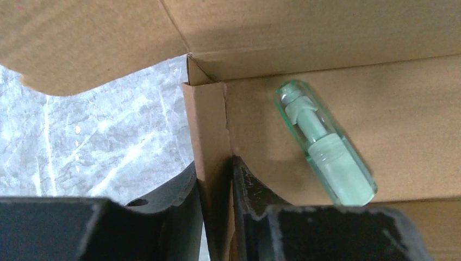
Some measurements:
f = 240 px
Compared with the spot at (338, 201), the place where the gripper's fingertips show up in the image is higher.
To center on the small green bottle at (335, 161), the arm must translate right.
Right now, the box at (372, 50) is 9.9 cm from the gripper tips.
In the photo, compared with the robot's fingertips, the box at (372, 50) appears higher.
